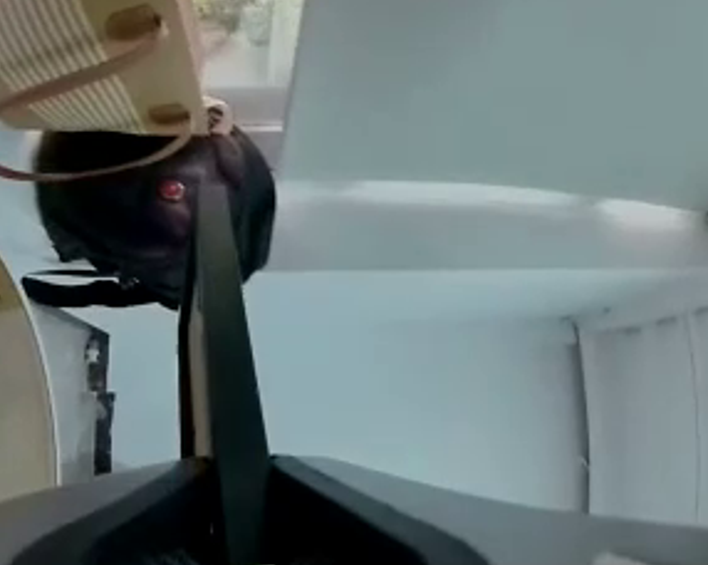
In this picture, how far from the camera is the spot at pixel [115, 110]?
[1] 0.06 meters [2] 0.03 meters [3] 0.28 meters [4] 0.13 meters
3
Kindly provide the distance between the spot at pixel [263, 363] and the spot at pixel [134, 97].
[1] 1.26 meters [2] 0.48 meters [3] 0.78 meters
1
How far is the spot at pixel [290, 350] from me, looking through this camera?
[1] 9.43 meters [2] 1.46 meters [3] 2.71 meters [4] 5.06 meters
2
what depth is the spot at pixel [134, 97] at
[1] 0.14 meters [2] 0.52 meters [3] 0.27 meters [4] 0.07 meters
3
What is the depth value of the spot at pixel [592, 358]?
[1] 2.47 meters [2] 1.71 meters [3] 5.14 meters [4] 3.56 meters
2
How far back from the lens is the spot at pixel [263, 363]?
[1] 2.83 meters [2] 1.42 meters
2
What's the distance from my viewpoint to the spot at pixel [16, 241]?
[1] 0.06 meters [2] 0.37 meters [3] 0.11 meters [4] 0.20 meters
2
